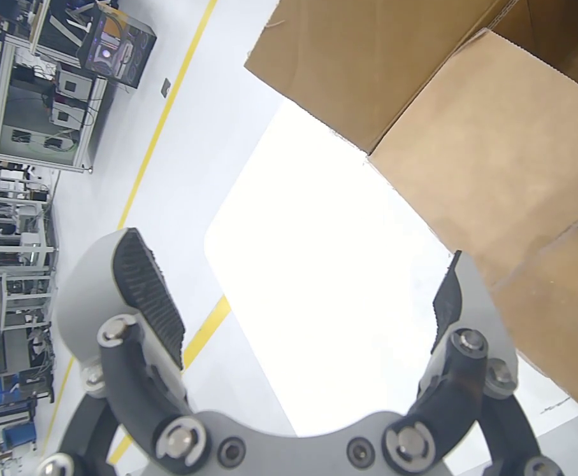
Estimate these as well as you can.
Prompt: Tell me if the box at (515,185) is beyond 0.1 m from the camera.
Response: yes

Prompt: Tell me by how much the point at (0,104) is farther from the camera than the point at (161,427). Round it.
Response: 2.4 m

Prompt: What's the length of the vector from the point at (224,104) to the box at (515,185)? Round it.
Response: 1.7 m

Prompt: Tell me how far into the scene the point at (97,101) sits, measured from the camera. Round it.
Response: 2.8 m

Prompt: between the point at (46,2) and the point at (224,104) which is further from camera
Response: the point at (46,2)

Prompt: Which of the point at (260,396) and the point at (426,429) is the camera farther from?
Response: the point at (260,396)

